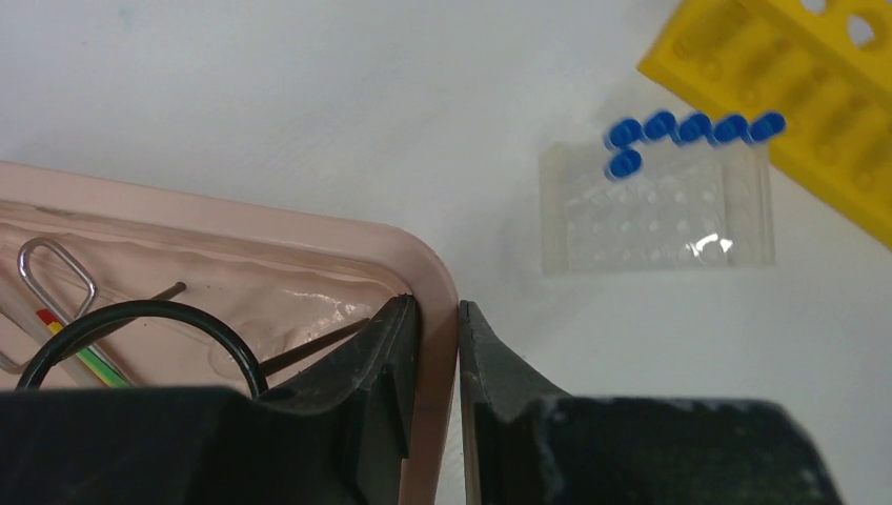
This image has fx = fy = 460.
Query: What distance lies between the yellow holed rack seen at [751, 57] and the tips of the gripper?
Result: approx. 0.290 metres
